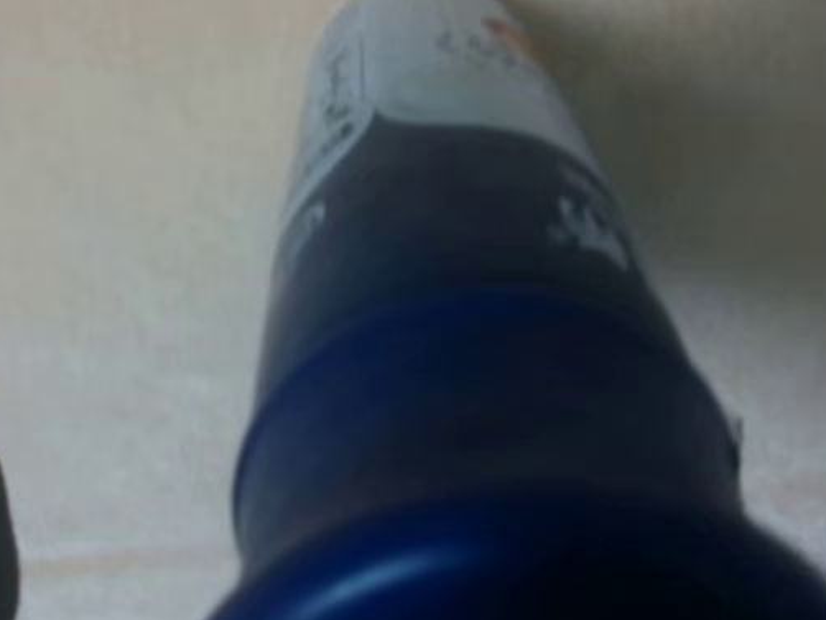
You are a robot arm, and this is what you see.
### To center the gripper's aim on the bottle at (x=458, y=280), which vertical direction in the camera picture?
Up.

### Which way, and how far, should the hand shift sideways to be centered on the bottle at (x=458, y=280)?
Right by 0.3cm.

